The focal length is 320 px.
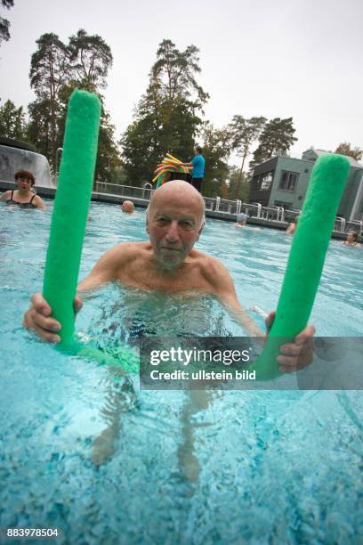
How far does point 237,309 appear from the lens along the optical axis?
216cm

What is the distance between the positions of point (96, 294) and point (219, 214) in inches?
571

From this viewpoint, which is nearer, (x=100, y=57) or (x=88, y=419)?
(x=88, y=419)

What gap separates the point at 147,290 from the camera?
2420 millimetres

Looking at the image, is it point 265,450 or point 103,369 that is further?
point 103,369

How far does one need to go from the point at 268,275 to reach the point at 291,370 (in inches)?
187

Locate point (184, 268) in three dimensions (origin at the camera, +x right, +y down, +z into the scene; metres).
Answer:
(0.02, -0.03, 2.40)

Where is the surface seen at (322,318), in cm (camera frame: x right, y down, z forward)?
(166, 54, 372)

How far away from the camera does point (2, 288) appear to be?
9.78ft

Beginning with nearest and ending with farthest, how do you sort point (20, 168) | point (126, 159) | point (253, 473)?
1. point (253, 473)
2. point (20, 168)
3. point (126, 159)

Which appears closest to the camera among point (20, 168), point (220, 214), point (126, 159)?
point (20, 168)

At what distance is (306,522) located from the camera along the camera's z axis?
3.71 feet

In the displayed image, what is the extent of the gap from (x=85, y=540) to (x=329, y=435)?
1.17 meters

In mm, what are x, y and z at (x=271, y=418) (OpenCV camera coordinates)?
(467, 752, 1632)

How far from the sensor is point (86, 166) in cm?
94

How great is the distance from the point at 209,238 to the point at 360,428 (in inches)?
314

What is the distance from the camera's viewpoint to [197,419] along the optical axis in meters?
1.48

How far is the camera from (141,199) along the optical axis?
16.5 meters

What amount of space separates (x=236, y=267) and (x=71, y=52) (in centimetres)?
3137

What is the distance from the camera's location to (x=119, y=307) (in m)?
2.37

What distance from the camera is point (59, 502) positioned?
107cm

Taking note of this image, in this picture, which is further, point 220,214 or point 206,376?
point 220,214

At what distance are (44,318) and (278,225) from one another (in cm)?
1683
